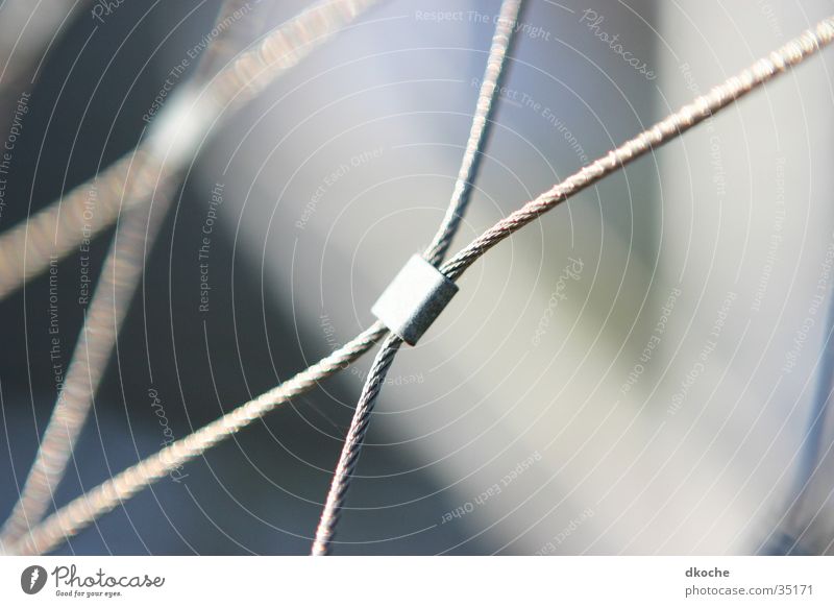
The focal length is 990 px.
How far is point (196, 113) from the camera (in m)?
0.101
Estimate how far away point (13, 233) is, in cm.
10.0
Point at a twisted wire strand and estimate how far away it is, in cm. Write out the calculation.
Position in the image: (184, 451)
Edge pixels: (8, 551), (384, 329)
Span in the image = √((384 − 8)² + (551 − 329)²) = 437 px
Actual span ≈ 4.5 cm
Depth = focal length × actual span ÷ span in the image = 990 × 4.5 ÷ 437 = 10.2 cm
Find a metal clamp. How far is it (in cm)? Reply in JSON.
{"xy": [414, 299], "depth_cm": 9.8}
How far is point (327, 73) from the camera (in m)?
0.102
